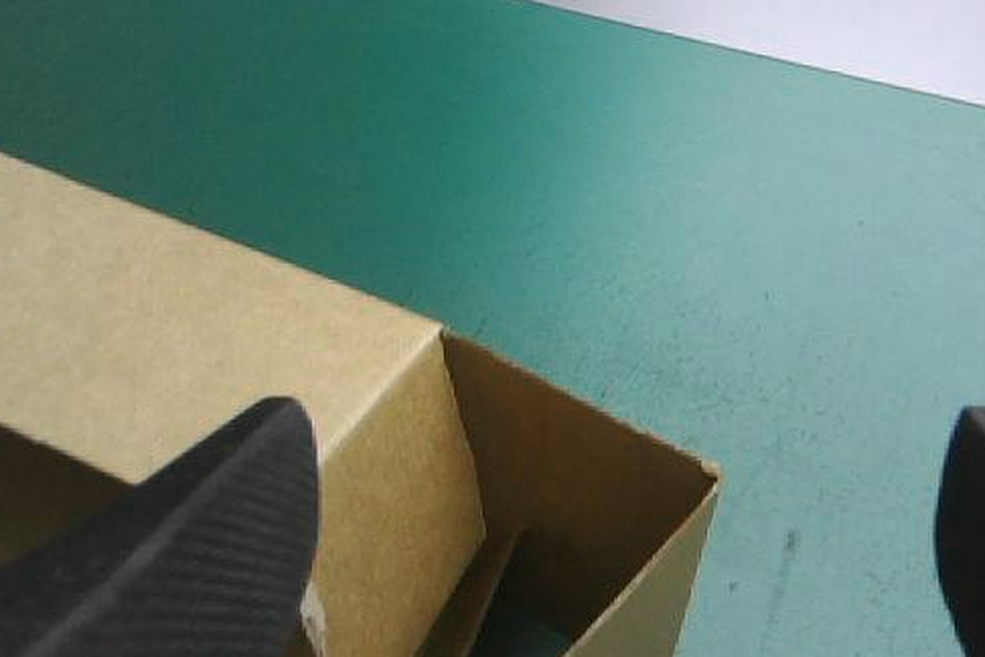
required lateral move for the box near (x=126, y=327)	left
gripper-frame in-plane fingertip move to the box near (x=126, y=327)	left by 15.3 cm / down by 7.1 cm
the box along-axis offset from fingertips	17.4 cm
